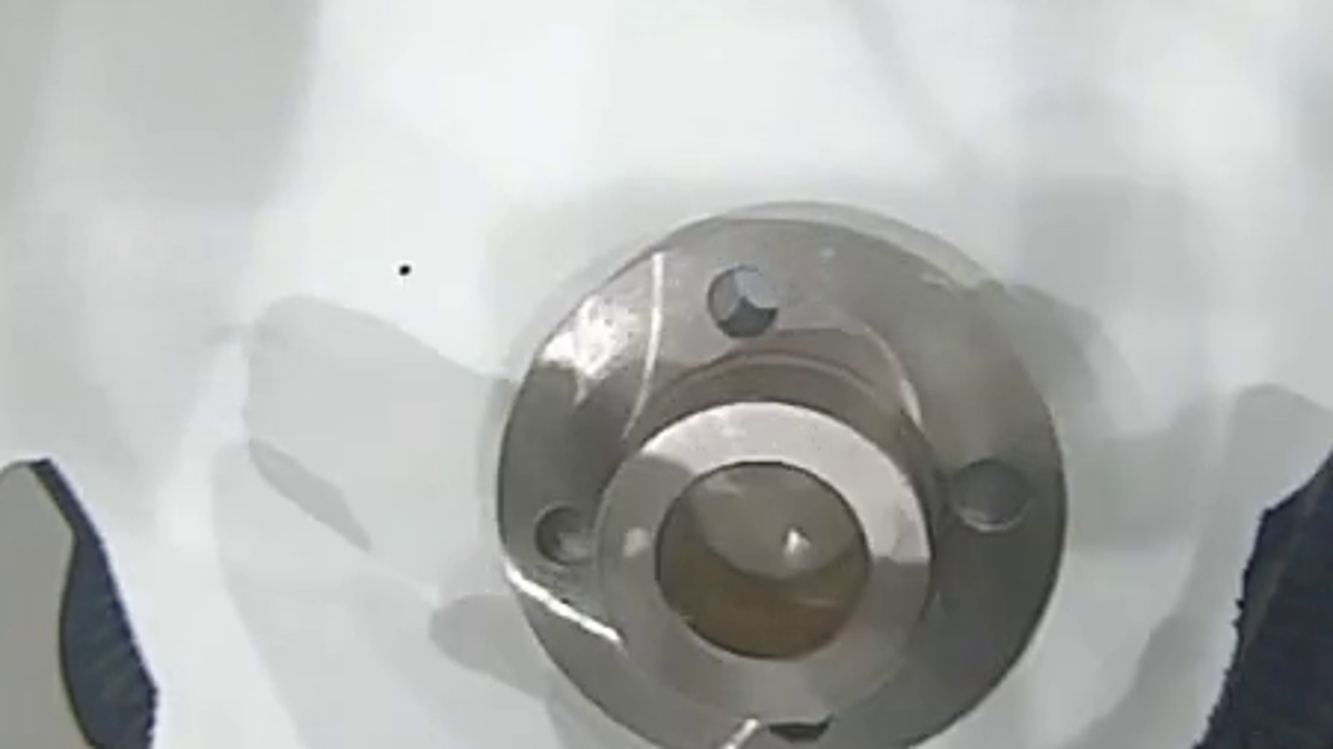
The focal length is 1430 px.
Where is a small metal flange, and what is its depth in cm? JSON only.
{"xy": [783, 469], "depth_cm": 12.8}
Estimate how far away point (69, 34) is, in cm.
14.7
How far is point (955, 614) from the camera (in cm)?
13.5
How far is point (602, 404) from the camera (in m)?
0.14
